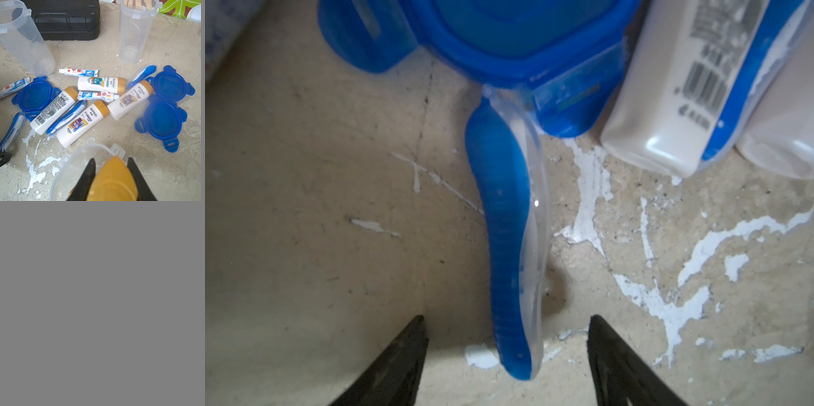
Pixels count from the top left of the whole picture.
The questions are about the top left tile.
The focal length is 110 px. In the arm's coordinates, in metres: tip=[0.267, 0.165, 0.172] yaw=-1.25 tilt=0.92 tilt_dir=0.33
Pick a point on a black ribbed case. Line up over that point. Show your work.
Black ribbed case: pixel (65, 17)
Going straight down, the gripper lands at: (111, 161)
Error right in the picture ≈ -0.132 m
Error up in the picture ≈ 0.333 m
Picture right, in the arm's axes = (cos(yaw), sin(yaw)) = (cos(-1.25), sin(-1.25)) = (0.315, -0.949)
Picture up, in the arm's axes = (-sin(yaw), cos(yaw)) = (0.949, 0.315)
Move = error right * picture right + error up * picture up = -0.132 * (0.315, -0.949) + 0.333 * (0.949, 0.315) = (0.274, 0.230) m
Goal = tip + move = (0.267, 0.165) + (0.274, 0.230) = (0.541, 0.395) m
Distance to move = sqrt(0.274^2 + 0.230^2) = 0.358 m
Lined up before the move (within 0.02 m)? 0.358 >= 0.02, so no
